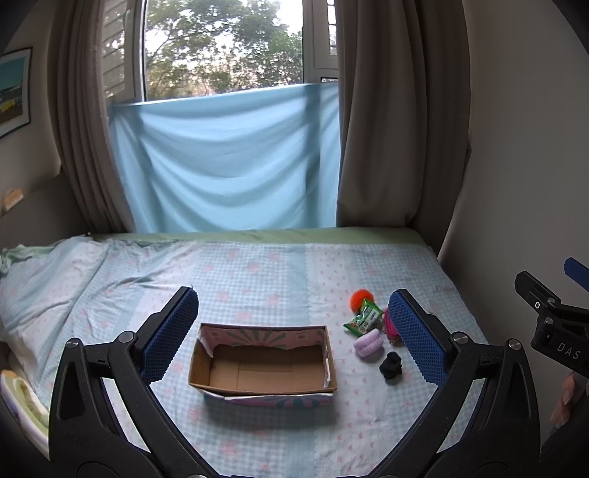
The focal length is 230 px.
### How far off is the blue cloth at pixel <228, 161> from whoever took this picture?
around 1.059 m

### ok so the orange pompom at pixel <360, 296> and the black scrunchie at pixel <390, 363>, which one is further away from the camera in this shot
the orange pompom

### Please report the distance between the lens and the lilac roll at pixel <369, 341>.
around 0.504 m

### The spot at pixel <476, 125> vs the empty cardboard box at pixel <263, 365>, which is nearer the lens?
the empty cardboard box at pixel <263, 365>

